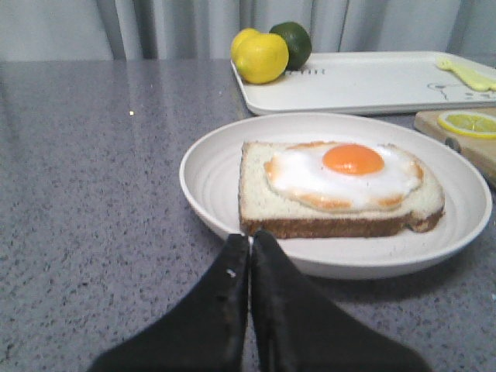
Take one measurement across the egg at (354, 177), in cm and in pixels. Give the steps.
True size ~ 10.6 cm
Opposite edges: (266, 177), (421, 177)
Size in pixels = 421 - 266 = 155 px
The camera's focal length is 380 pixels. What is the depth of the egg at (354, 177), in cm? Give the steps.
Distance from the camera = focal length * true size / size in pixels = 380 * 10.6 / 155 = 26.0 cm
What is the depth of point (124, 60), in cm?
66.7
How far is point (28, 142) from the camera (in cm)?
36.3
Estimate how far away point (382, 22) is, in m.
0.75
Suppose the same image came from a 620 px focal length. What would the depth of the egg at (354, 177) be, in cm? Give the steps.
Distance from the camera = focal length * true size / size in pixels = 620 * 10.6 / 155 = 42.4 cm
